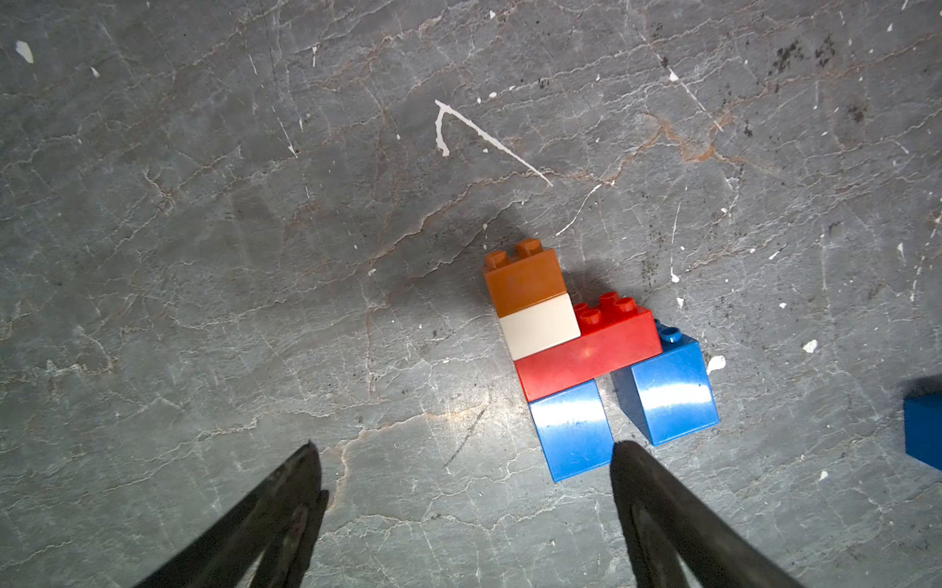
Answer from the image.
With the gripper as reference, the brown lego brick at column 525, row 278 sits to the right.
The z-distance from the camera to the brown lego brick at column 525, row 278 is 13.9 cm.
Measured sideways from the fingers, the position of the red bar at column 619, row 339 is 6.4 cm right.
